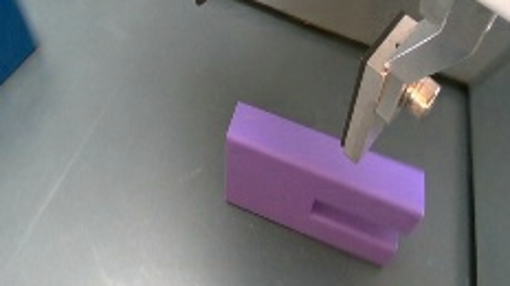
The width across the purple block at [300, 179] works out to 2.0 inches.
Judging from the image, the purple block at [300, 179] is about 3.8 inches long.
